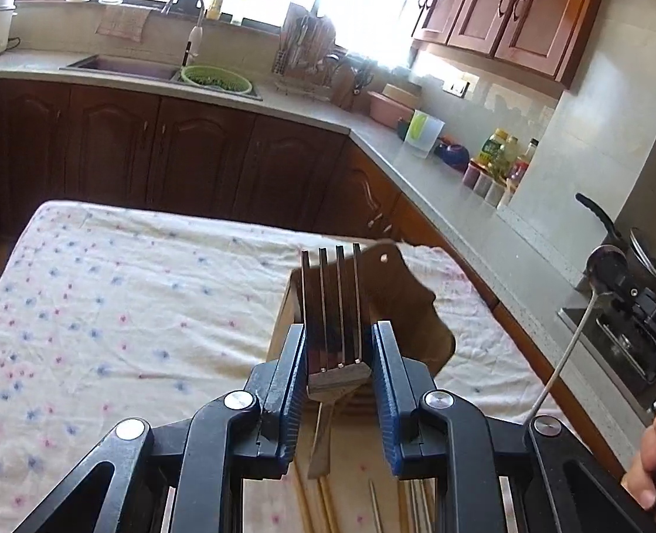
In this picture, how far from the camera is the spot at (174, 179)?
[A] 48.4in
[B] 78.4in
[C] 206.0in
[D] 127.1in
A

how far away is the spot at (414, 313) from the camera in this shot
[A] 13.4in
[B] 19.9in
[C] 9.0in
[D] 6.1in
A

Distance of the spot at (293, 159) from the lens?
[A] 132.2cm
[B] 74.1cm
A

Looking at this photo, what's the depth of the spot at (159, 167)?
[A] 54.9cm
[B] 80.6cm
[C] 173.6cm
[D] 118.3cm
D

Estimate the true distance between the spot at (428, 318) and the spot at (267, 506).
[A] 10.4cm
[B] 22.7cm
B

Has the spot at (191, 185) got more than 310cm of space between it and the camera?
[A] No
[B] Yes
A

